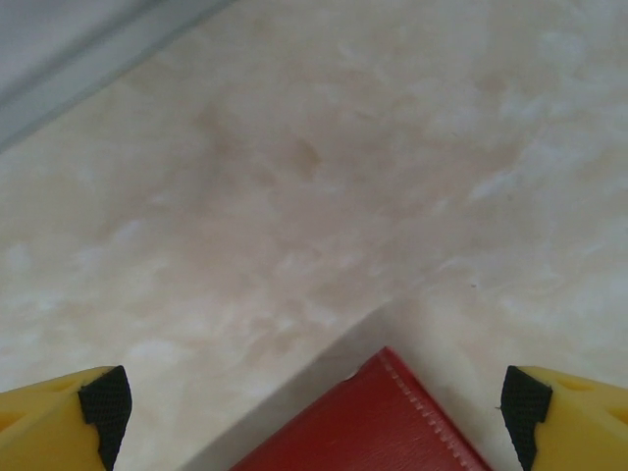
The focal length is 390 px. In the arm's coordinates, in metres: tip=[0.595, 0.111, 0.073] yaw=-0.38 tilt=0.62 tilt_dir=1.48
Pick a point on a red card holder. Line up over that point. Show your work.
Red card holder: at (378, 422)
Spot straight below the gripper: (346, 351)
Gap right in the image ≈ 0.013 m
Gap up in the image ≈ -0.021 m
Image right, in the arm's axes = (cos(yaw), sin(yaw)) = (cos(-0.38), sin(-0.38)) = (0.929, -0.371)
Image up, in the arm's axes = (-sin(yaw), cos(yaw)) = (0.371, 0.929)
Move = gap right * image right + gap up * image up = 0.013 * (0.929, -0.371) + (-0.021) * (0.371, 0.929) = (0.004, -0.024) m
Target = tip + move = (0.595, 0.111) + (0.004, -0.024) = (0.599, 0.087) m
Length of the move = sqrt(0.004^2 + (-0.024)^2) = 0.024 m
Already lined up (within 0.02 m)? 0.024 >= 0.02, so no
